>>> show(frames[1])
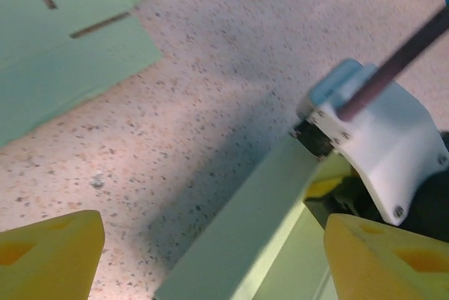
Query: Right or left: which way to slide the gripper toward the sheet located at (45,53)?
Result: I'm going with left.
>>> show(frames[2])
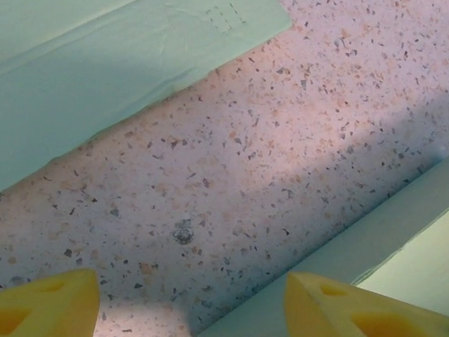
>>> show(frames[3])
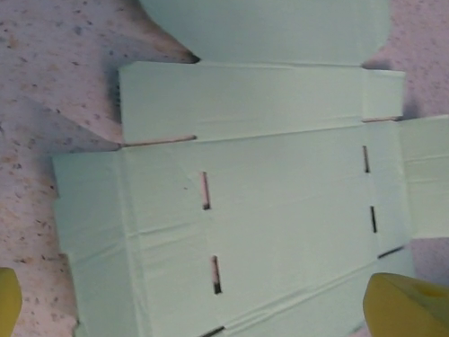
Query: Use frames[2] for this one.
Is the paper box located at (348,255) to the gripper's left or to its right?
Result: Right.
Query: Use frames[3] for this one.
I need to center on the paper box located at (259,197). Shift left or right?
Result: Right.
